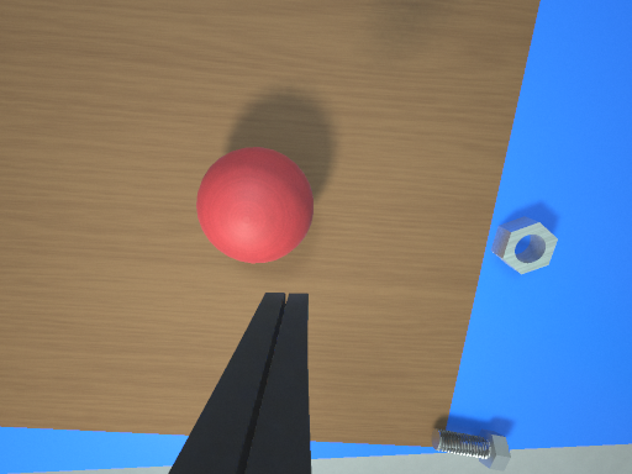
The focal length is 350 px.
Q1. How far does the camera sit from the spot at (93, 222)? In inches, please.
A1. ~9.4 inches

Q2. Under 4.8 inches from the camera, the bolt @ (474, 446)?
A2. No

Q3. I want the one farther from the camera, the nut @ (532, 252) or the ball @ (254, 205).
A3. The nut

Q4. How far away from the viewer does the spot at (111, 451) sit? In inches, please.
A4. ~11.8 inches

Q5. closer one? the spot at (586, 94) / the spot at (75, 311)
A5. The spot at (586, 94)

Q6. Tell me the distance from the viewpoint to the spot at (54, 174). In inches, please.
A6. ~9.0 inches

